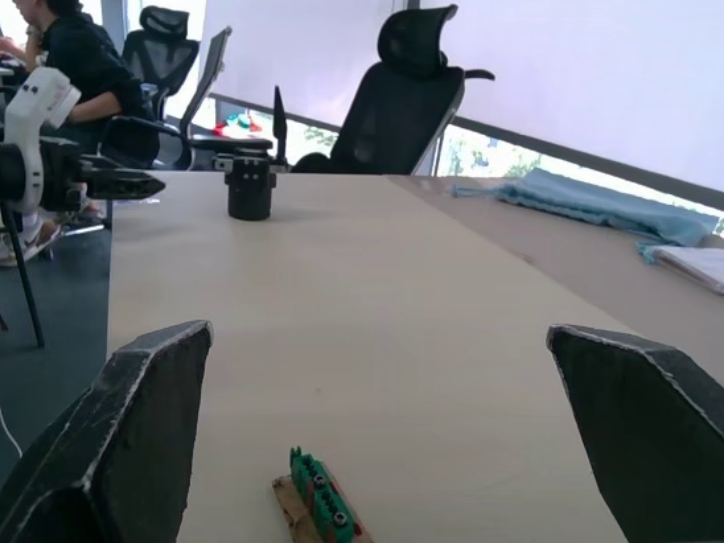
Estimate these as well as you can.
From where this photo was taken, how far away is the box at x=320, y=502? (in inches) Its depth is about 8.3 in.
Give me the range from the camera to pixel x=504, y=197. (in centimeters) Depth: 78.2 cm.
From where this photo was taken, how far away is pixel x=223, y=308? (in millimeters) It's about 381 mm away.
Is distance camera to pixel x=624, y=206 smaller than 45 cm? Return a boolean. False
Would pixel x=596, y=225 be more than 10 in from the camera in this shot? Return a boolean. True
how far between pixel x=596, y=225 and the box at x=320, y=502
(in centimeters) That's roughly 63.4 cm.
